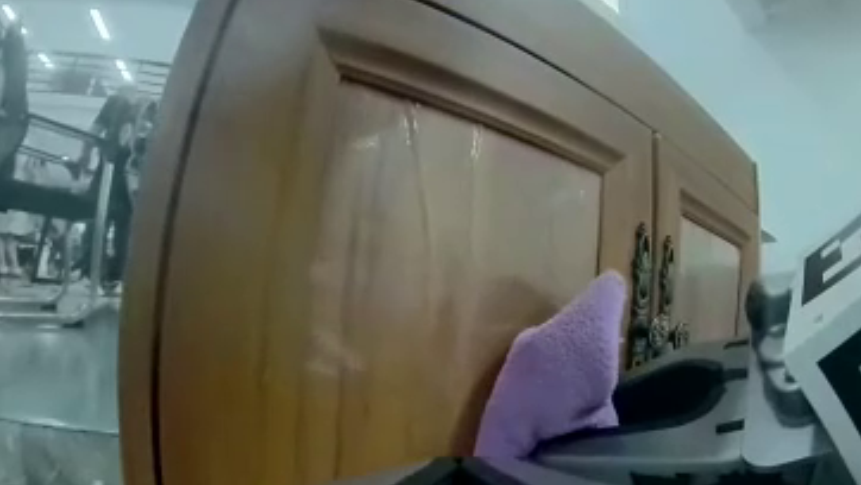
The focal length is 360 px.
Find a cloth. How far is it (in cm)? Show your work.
Position in the image: (557, 367)
Edges: (501, 366), (618, 375)
Apparent size = sqrt((618 - 501)^2 + (375 - 366)^2) = 117 px
Actual size: about 5.2 cm
Depth = focal length * actual size / apparent size = 360 * 5.2 / 117 = 16.0 cm
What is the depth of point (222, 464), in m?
0.112
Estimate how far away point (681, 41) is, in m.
2.303
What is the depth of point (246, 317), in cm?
11.8
